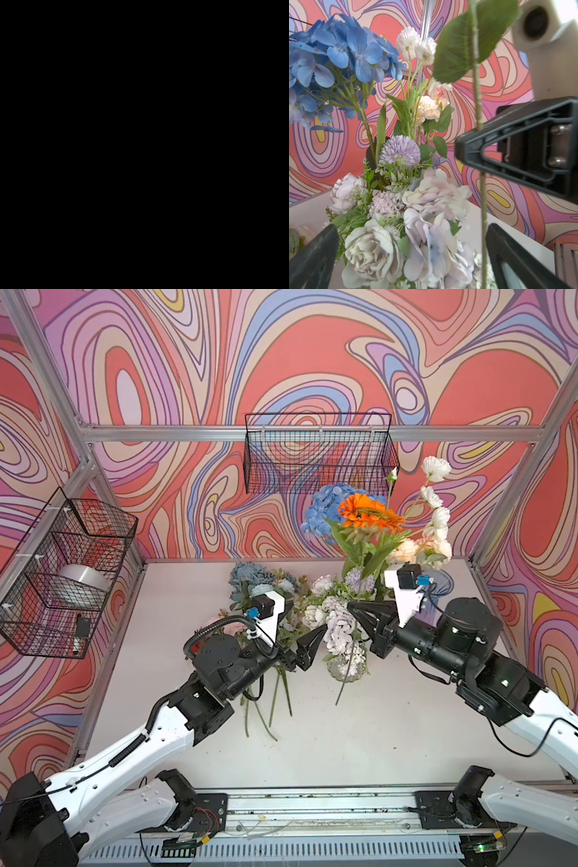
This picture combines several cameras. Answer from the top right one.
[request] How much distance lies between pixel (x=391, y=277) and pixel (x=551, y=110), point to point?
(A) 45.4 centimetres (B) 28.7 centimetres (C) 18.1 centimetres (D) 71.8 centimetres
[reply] C
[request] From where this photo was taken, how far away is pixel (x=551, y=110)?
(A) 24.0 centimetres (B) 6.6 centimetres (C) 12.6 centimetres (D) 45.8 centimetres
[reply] C
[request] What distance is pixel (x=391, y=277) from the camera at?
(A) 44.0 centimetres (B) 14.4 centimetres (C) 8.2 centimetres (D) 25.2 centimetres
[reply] B
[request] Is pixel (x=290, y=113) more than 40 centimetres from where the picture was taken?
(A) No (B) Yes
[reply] A
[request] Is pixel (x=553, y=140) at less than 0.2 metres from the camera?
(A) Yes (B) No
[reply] A
